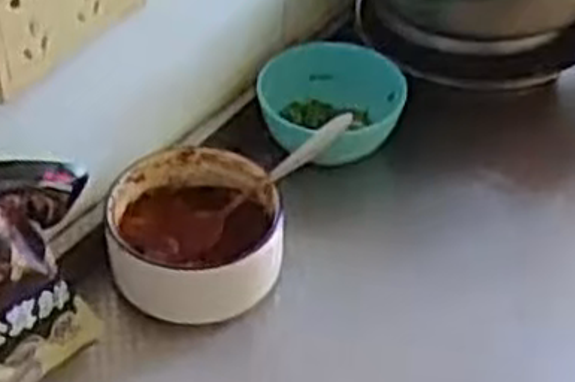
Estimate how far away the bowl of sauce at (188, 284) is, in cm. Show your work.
Opposite edges: (105, 236), (284, 236)
True size ≈ 13.2 cm
Apparent size = 284 - 105 = 179 px
Focal length ≈ 1070 px
Distance from the camera = focal length · true size / apparent size = 1070 · 13.2 / 179 = 78.9 cm
